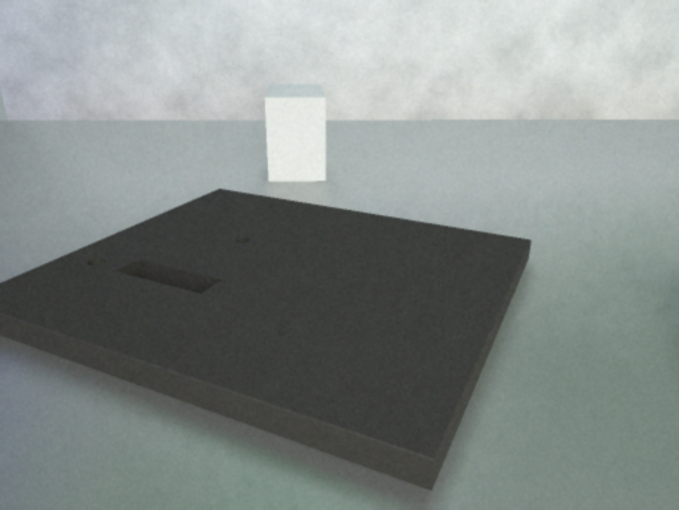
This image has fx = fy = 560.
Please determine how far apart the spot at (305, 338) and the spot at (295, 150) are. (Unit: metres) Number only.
0.230
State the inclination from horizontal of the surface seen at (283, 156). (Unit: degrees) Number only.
90
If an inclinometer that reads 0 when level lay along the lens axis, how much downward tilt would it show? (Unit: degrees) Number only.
24
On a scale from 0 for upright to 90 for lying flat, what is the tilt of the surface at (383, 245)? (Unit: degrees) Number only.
90
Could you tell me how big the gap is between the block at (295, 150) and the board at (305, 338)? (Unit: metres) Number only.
0.057
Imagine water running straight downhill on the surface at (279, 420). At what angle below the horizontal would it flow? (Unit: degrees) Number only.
90
